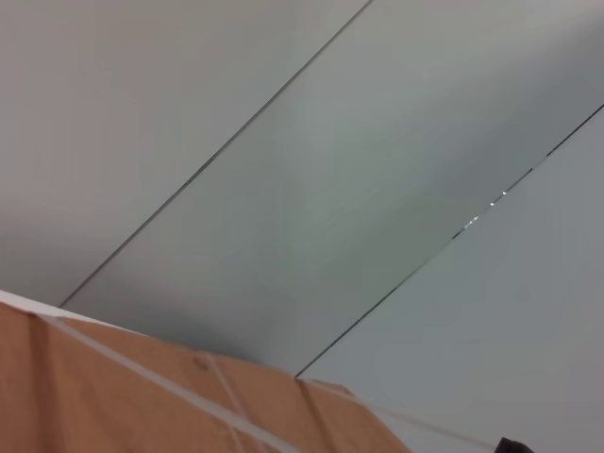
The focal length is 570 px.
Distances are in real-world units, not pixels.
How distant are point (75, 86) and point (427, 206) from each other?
0.473 meters

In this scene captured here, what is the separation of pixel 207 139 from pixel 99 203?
0.353 feet

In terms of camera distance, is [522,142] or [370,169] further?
[522,142]

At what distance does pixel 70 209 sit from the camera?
48.5cm

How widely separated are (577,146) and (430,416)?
16.73 inches

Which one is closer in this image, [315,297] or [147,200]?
[147,200]

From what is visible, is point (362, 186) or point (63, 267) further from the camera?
point (362, 186)

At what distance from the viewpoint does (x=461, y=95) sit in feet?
2.111

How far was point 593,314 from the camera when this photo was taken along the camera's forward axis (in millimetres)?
731

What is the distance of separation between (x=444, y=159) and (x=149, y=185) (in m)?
0.369

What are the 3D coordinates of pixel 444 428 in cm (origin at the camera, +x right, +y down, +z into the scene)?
(19.6, 26.5, 76.6)

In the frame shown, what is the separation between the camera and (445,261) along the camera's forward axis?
83.4 centimetres

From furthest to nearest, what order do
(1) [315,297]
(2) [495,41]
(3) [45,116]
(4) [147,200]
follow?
1. (1) [315,297]
2. (2) [495,41]
3. (4) [147,200]
4. (3) [45,116]

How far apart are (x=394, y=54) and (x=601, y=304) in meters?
0.430

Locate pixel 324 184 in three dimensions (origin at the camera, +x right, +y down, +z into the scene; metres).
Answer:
(0.031, -0.048, 0.623)

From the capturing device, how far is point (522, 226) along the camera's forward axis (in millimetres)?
806

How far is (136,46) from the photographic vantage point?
42.6cm

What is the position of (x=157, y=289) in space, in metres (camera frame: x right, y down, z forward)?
(-0.144, 0.063, 0.599)

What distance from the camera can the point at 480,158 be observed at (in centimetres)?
74.1

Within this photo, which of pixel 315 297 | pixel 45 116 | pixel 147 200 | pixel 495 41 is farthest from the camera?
pixel 315 297

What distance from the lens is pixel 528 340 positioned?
2.479ft

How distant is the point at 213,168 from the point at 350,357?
43.1 centimetres

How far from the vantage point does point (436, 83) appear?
609mm
